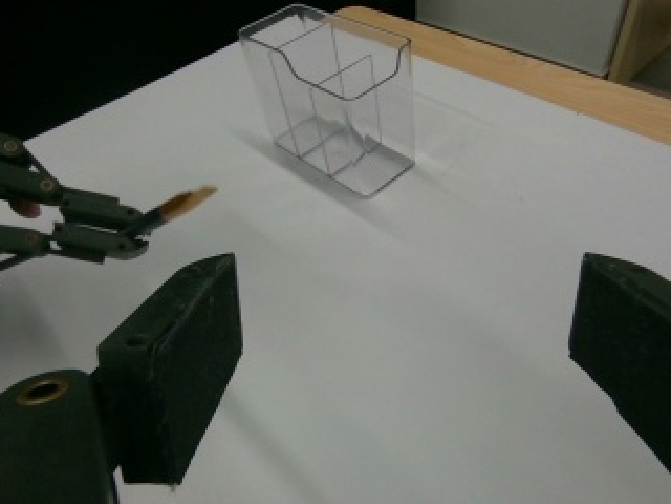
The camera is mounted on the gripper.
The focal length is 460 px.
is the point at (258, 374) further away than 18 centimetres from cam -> Yes.
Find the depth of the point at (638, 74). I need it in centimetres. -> 140 centimetres.
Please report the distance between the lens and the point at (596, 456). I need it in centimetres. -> 21 centimetres.
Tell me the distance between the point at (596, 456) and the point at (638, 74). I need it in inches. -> 64 inches.
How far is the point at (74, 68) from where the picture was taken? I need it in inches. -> 42 inches.
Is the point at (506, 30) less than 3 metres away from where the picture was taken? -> Yes.
